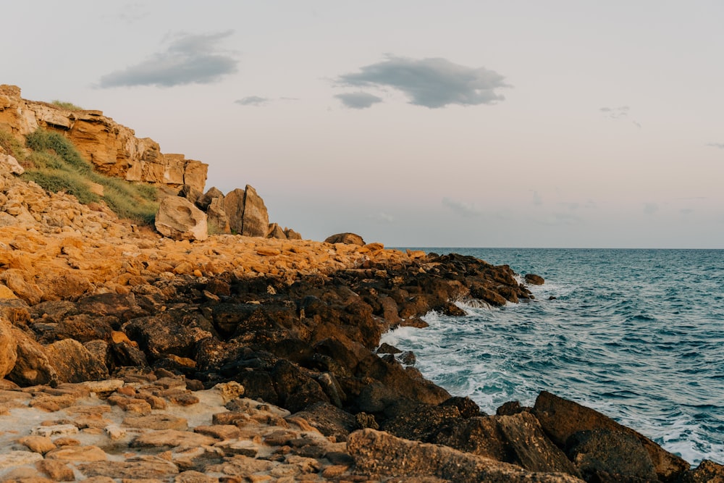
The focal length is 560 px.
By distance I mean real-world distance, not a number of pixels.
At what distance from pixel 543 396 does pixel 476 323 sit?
12698 mm

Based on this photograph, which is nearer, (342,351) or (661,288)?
(342,351)

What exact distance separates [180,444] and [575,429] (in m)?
4.66

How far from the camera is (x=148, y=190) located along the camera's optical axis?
3088 centimetres

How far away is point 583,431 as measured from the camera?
21.6 ft

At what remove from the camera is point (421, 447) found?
15.4 ft

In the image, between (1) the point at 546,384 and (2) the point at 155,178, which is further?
(2) the point at 155,178

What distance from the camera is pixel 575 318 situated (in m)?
23.1

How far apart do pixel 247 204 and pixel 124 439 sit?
91.2 ft

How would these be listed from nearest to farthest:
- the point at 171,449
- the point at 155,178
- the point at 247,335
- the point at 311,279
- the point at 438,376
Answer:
the point at 171,449 < the point at 247,335 < the point at 438,376 < the point at 311,279 < the point at 155,178

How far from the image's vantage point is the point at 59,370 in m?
6.87

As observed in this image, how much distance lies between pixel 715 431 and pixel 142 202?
25.5m

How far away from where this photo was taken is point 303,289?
57.3 feet

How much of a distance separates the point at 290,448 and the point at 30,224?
14768 millimetres

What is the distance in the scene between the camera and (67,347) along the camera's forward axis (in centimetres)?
718

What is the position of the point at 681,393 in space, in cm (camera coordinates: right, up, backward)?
(690, -328, -1212)

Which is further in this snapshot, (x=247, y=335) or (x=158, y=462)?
(x=247, y=335)

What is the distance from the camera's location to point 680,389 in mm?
12500

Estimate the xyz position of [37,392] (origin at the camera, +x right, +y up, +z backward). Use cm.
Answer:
(-353, -164, -610)

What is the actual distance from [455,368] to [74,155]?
21293 millimetres

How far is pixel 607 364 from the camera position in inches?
579

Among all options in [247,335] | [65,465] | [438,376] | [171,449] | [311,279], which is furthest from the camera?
[311,279]

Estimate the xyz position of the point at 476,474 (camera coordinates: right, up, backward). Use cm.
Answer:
(87, -178, -430)
